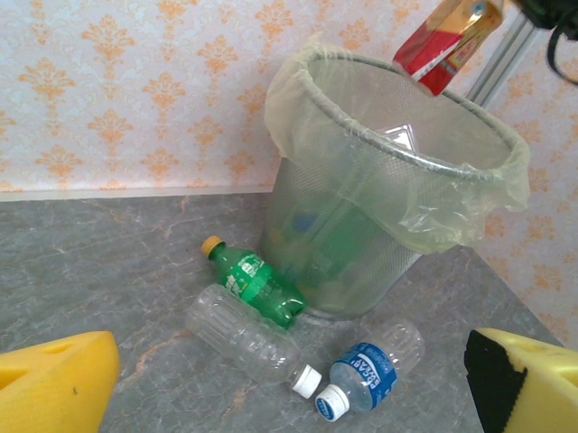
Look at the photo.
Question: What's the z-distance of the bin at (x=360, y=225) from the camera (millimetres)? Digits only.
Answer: 363

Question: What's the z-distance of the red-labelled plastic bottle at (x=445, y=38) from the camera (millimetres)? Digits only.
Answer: 344

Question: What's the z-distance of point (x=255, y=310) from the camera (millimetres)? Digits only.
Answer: 414

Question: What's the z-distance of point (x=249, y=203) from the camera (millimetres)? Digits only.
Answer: 638

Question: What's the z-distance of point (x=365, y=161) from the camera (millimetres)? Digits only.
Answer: 316

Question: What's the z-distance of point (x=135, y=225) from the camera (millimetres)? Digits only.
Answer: 523

